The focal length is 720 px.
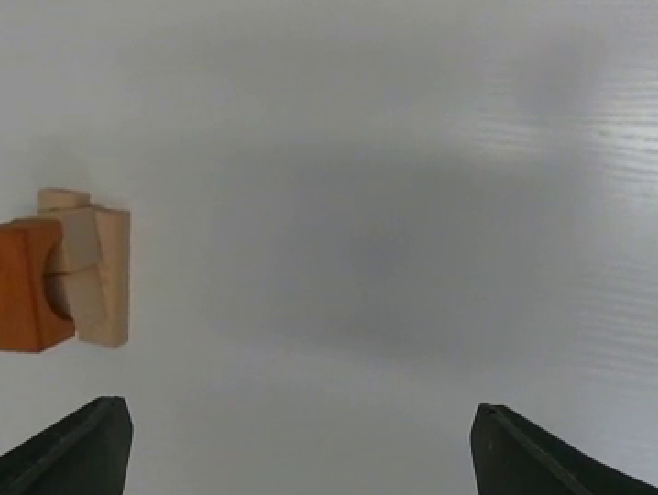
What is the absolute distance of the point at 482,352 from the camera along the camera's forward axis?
0.35m

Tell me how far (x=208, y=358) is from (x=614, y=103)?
0.24 metres

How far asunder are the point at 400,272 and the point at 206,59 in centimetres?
14.2

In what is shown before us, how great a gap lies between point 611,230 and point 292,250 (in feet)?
0.49

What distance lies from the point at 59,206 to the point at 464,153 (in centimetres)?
21.4

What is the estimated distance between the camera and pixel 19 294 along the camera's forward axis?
0.33 metres

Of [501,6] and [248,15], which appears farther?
[248,15]

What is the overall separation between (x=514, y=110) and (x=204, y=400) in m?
0.22

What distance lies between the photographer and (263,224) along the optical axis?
0.37 m

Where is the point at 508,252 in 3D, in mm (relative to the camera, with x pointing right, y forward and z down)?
(82, 335, 3)

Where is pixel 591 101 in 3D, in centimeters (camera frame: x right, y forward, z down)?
(11.1, 31.6, -6.1)

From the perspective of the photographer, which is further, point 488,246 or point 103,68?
point 103,68

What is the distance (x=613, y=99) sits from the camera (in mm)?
313

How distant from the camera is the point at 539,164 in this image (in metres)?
0.33

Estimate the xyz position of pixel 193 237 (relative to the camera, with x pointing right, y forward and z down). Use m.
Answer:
(-0.072, 0.381, -0.005)

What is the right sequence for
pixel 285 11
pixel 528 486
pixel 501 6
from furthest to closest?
pixel 285 11 > pixel 501 6 > pixel 528 486

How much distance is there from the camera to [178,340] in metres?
0.39

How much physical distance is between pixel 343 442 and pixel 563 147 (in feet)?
0.60

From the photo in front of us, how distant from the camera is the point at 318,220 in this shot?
0.36 metres

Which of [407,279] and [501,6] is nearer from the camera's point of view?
[501,6]

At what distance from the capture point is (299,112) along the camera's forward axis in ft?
1.16

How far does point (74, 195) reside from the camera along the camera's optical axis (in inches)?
15.25

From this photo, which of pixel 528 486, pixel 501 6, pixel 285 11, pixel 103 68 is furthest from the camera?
pixel 103 68
